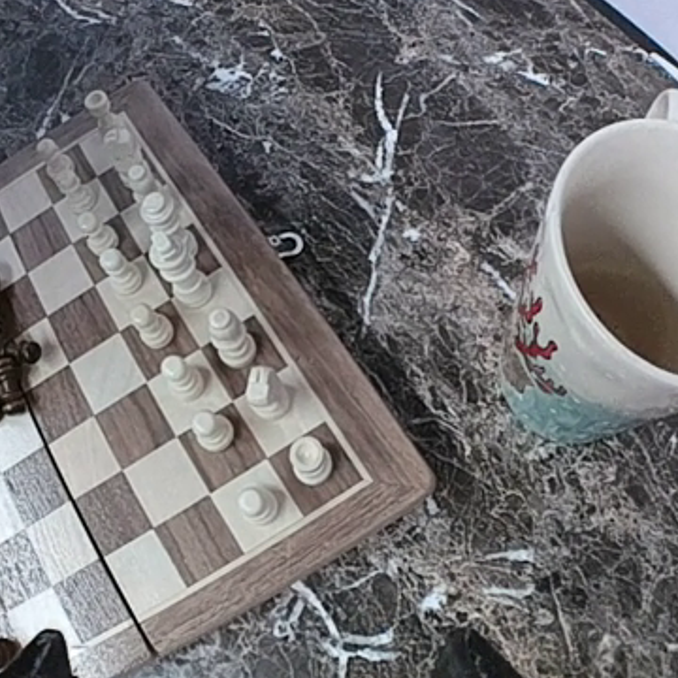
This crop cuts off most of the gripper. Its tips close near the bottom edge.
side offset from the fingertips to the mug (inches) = right 7
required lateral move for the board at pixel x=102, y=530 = left
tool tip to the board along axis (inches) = 6
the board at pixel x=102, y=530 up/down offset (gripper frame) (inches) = down 4
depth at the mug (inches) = 9
